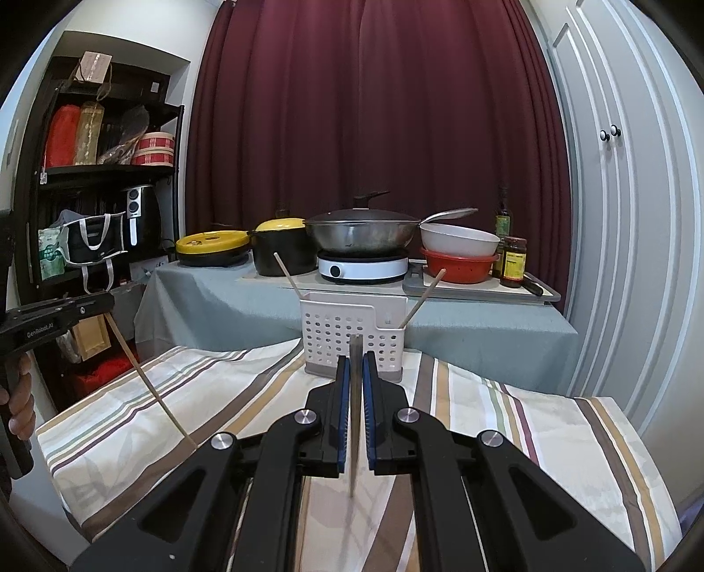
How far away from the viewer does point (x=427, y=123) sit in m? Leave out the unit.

0.897

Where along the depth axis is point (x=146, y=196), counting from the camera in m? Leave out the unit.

0.877

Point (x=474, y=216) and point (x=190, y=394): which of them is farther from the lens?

point (x=474, y=216)

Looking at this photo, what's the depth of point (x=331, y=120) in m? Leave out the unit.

0.994

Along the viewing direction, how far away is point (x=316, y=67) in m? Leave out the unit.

0.896

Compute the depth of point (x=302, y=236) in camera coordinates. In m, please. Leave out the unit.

0.792

